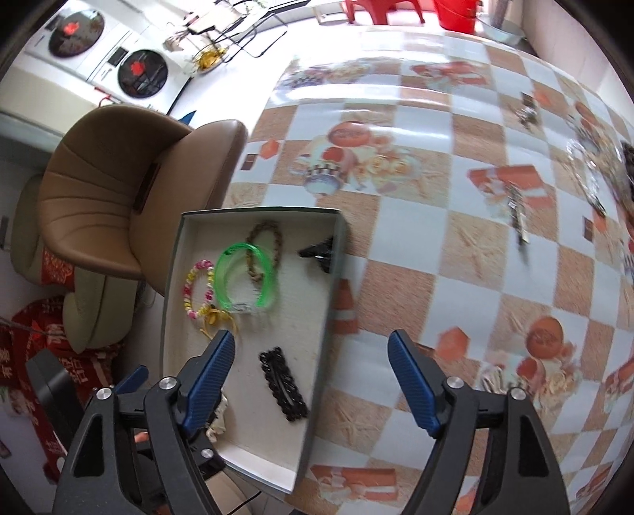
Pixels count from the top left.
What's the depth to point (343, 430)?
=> That's 20.5 centimeters.
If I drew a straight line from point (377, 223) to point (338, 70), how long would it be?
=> Looks like 24.9 centimeters.
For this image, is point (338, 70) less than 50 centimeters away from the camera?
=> Yep.
